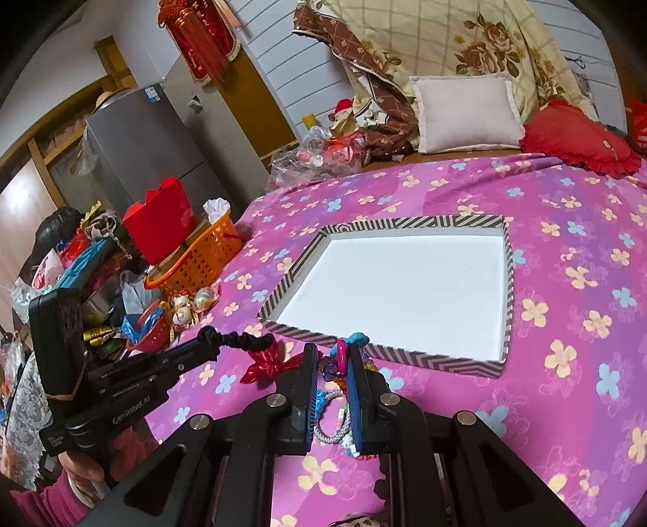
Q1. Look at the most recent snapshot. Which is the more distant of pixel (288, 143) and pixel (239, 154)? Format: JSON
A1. {"result": "pixel (239, 154)"}

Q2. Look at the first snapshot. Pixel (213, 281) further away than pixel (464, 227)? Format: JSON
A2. {"result": true}

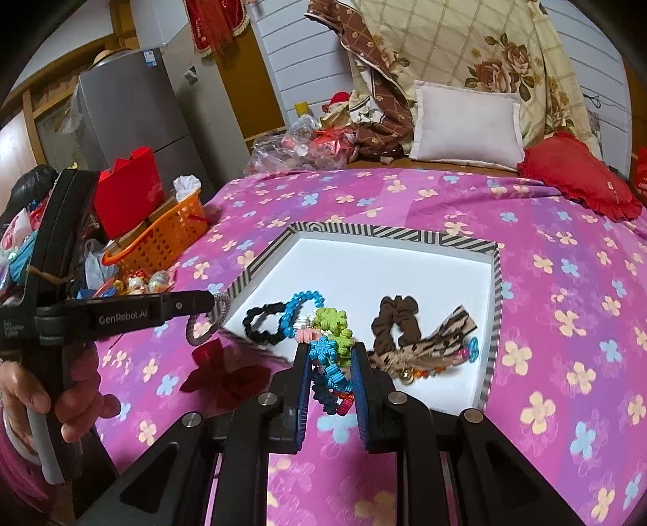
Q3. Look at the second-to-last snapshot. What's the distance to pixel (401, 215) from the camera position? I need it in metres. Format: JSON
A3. {"result_m": 0.431}

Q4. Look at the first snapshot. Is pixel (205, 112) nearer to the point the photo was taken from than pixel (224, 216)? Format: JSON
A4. {"result": false}

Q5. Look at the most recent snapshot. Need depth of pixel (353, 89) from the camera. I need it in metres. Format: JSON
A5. {"result_m": 0.837}

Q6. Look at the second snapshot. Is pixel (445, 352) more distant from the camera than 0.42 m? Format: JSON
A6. {"result": false}

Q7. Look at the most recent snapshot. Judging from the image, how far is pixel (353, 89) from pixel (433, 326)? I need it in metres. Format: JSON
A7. {"result_m": 1.083}

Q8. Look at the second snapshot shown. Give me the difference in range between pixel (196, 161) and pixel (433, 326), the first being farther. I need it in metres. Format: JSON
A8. {"result_m": 0.946}

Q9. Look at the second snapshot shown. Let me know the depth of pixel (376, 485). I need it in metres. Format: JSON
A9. {"result_m": 0.152}

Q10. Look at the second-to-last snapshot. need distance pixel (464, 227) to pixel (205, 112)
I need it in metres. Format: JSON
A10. {"result_m": 1.815}

